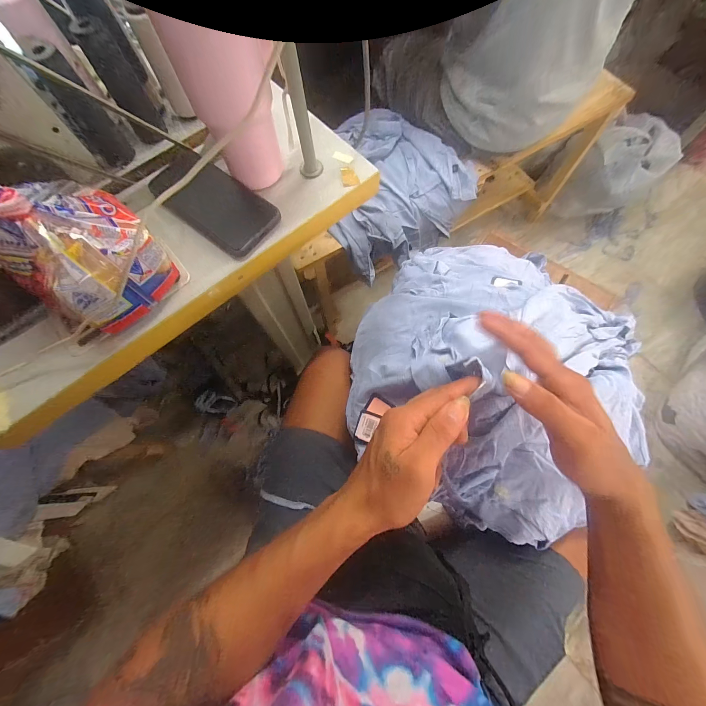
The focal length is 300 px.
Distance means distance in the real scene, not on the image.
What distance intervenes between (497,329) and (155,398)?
3.278 ft

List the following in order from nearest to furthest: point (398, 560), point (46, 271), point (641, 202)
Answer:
point (46, 271), point (398, 560), point (641, 202)

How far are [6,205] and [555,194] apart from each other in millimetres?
1420

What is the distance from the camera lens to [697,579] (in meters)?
0.735

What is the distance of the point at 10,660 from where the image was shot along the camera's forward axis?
69.3cm

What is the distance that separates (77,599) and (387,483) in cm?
111.4

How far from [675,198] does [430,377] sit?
1732 millimetres

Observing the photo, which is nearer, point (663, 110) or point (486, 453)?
point (486, 453)

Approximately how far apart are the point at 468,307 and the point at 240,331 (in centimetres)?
87.0

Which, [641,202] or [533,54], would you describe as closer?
[533,54]

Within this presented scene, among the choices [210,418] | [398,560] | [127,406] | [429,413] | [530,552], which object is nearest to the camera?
[429,413]

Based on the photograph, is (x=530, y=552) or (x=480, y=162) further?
(x=480, y=162)

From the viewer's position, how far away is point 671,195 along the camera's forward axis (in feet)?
4.195

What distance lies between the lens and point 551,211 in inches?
47.22

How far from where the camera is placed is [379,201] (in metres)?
0.683

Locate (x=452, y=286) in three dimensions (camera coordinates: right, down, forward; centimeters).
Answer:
(16.4, -10.9, 49.6)

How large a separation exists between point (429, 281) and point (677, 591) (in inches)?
16.75

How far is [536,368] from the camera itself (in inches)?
10.09

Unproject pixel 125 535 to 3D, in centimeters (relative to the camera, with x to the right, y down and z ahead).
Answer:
(-69.4, 55.7, 91.7)

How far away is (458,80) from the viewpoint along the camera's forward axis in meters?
0.653

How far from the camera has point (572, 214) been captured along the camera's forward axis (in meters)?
1.187

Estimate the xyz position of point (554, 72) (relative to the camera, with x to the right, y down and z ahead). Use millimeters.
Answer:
(402, -558, 599)

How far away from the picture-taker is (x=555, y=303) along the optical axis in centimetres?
43.1
